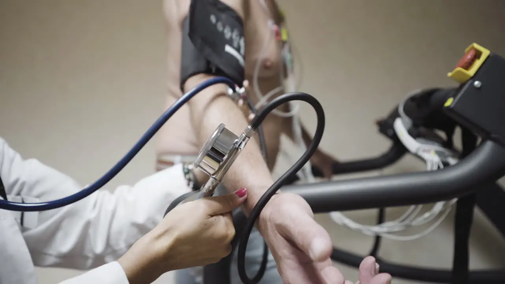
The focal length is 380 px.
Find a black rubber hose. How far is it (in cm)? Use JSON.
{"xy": [284, 177], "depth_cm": 52.2}
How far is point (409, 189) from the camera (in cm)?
63.5
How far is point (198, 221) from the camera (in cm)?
52.4
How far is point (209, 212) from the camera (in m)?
0.534
